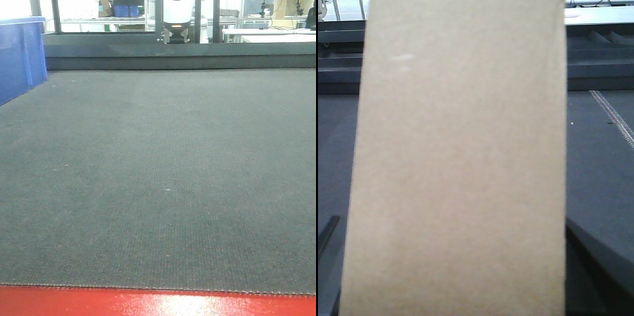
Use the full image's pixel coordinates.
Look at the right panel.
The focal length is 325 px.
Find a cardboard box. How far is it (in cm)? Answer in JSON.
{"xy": [458, 165], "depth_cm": 7.9}
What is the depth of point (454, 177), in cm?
7.9
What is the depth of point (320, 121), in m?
0.91
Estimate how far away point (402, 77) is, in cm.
8.2
